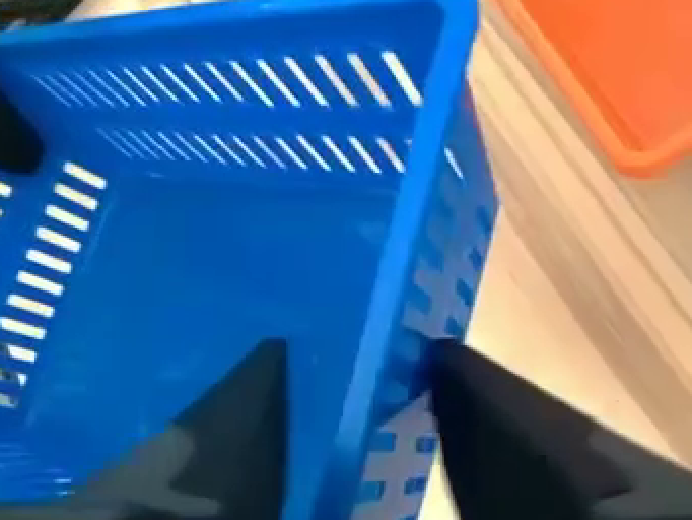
Measured from the camera, the surface at x=461, y=460 is 9.2 cm away.
Measured from the camera, the surface at x=498, y=445 is 7.9 cm away.
Measured from the camera, the surface at x=518, y=397 is 8.3 cm away.
Measured from the camera, the surface at x=536, y=427 is 7.5 cm away.
Measured from the camera, the surface at x=313, y=135 is 14.8 cm away.
Measured from the camera, the surface at x=78, y=311 is 19.6 cm away.
The surface at x=548, y=210 appears at a camera distance of 42.0 cm.
